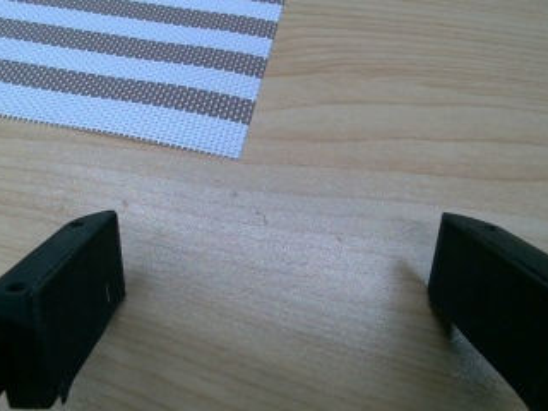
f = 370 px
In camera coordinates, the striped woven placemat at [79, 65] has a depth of 5.3 inches.
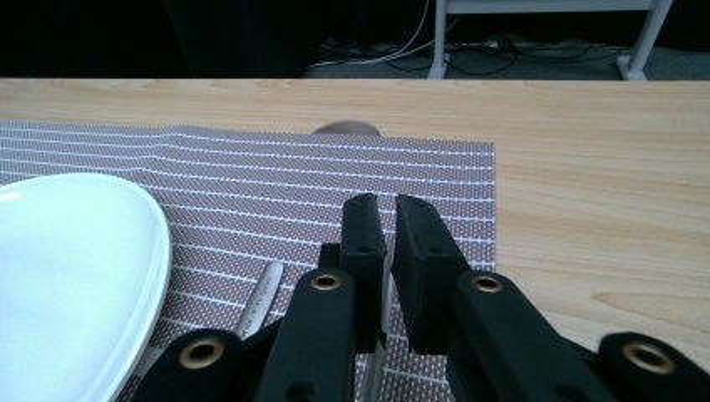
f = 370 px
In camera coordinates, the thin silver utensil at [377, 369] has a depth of 4.8 inches.
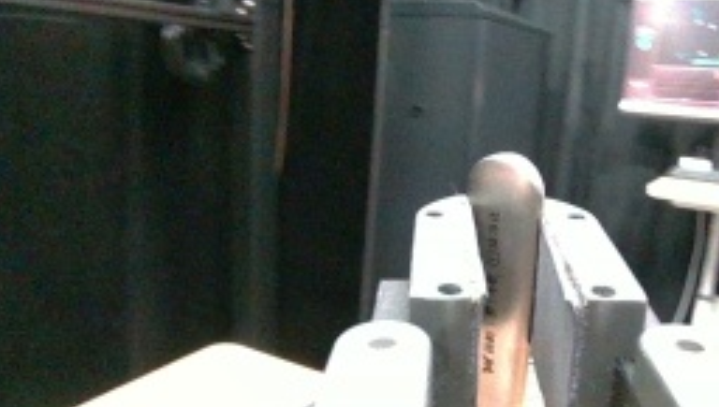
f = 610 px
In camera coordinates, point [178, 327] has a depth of 66.2 inches.
